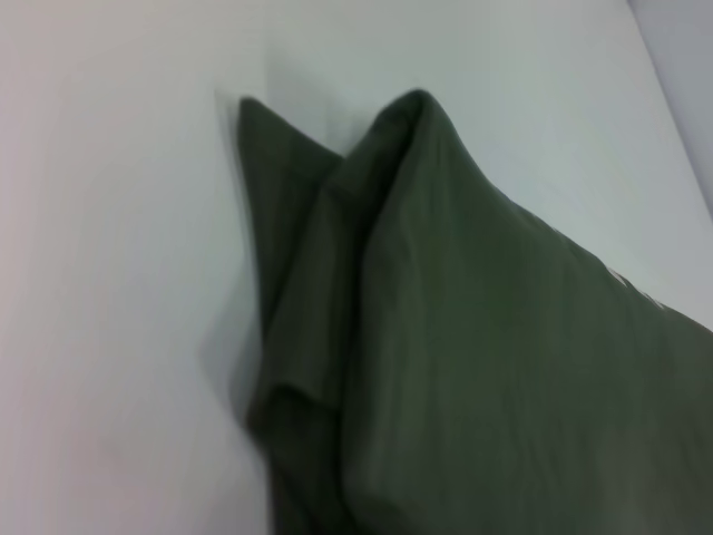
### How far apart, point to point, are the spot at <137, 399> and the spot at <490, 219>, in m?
~0.184 m.

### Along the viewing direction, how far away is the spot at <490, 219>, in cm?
~30.7 cm.

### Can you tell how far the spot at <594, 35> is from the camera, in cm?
~80.8 cm.

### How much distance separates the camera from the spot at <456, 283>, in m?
~0.283 m.

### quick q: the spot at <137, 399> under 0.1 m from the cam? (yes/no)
No.

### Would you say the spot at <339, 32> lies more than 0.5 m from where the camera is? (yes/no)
No.

